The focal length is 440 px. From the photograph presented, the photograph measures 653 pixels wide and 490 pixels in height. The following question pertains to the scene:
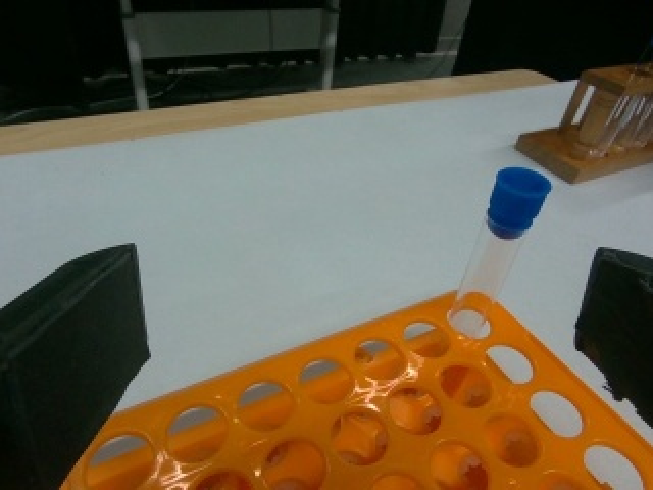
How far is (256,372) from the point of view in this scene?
154 mm

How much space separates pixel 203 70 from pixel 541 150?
2061mm

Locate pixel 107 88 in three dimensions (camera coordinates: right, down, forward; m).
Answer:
(-0.958, -0.681, 1.907)

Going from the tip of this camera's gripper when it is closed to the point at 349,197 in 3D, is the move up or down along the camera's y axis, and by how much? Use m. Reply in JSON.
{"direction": "up", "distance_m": 0.044}

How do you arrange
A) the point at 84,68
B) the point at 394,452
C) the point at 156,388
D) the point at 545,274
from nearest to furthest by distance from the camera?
the point at 394,452 → the point at 156,388 → the point at 545,274 → the point at 84,68

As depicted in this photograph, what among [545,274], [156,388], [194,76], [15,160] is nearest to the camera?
[156,388]

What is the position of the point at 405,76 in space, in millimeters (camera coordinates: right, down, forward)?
(427, -919, 2426)

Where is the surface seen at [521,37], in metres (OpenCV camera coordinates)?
(0.567, -0.604, 1.296)

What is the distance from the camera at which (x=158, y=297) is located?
0.789ft

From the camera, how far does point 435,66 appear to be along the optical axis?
8.574ft

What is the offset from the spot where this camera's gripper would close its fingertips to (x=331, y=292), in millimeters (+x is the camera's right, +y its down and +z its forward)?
(-5, 20, 142)

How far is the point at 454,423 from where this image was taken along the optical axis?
0.148 meters

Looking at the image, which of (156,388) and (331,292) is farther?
(331,292)

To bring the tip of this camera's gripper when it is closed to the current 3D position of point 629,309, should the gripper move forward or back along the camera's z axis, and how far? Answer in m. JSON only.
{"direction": "back", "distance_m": 0.038}

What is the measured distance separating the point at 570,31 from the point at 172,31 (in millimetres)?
1268

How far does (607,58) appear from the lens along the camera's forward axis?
1.065 metres

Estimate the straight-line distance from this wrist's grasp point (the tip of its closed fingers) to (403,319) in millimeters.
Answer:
74

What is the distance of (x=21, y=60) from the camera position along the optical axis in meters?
1.500

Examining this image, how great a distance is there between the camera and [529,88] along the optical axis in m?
0.560

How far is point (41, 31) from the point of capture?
137.6 cm

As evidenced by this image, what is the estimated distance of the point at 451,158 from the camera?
0.396 m

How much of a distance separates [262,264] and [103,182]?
0.143 m

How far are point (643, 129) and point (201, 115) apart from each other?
42.7 centimetres

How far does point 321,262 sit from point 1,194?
8.75 inches

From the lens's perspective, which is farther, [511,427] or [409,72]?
[409,72]

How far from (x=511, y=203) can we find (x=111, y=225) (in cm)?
24.2

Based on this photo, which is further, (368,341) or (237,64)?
(237,64)
